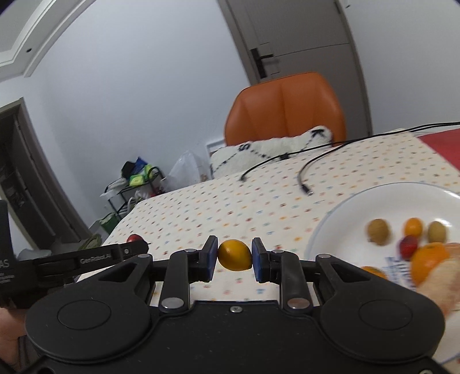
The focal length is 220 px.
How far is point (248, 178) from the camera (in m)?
0.438
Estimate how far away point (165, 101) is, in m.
1.565
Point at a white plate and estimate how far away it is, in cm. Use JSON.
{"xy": [339, 218], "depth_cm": 20.5}
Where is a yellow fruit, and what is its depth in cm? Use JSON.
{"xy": [234, 255], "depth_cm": 11.8}
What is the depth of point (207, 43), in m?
1.309
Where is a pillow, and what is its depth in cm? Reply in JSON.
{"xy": [267, 152], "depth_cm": 73.1}
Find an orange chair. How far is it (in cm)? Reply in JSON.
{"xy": [284, 109], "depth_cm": 77.0}
